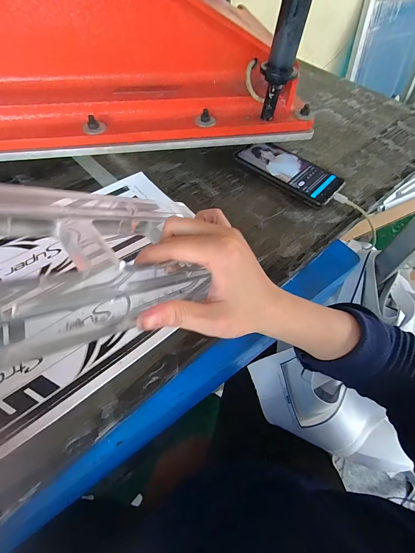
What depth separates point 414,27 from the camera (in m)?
1.532

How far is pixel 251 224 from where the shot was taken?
0.371 meters

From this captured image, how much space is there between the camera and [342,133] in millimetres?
511

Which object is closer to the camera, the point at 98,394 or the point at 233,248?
the point at 233,248

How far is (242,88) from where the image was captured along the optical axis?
40.0 cm

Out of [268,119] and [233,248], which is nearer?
[233,248]

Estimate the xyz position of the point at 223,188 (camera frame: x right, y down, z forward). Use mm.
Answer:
(23, -130, 407)

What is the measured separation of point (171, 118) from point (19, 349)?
33.9 cm

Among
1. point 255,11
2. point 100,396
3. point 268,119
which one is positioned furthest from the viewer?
point 255,11

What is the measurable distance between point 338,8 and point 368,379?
163.1 cm

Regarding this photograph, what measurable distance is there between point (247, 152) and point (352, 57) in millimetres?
1497

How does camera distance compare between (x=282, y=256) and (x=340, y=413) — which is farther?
(x=340, y=413)

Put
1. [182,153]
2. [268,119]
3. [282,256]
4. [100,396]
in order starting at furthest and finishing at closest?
[182,153] → [268,119] → [282,256] → [100,396]

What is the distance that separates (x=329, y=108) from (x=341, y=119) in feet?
0.130

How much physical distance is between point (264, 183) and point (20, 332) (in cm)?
36.1

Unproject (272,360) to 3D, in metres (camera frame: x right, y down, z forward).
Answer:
(0.113, 0.145, 0.472)

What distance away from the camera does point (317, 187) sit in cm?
39.9

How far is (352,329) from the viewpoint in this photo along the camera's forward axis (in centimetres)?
26.4

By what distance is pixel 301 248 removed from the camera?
34.9cm

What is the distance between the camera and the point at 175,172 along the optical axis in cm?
42.3

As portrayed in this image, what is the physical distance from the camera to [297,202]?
391mm

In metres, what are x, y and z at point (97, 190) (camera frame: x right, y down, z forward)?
(-0.157, -0.122, 0.390)

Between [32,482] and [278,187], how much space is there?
425 millimetres
